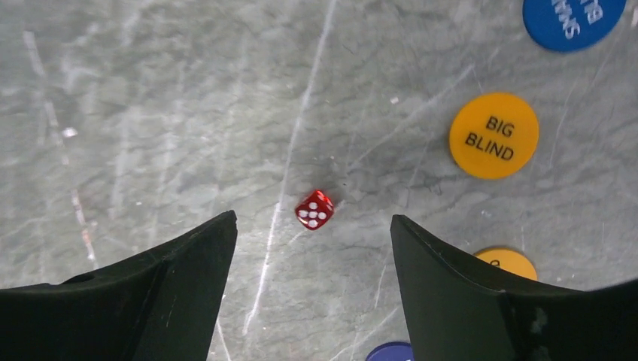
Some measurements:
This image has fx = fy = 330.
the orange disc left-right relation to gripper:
Right.
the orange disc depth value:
183 mm.
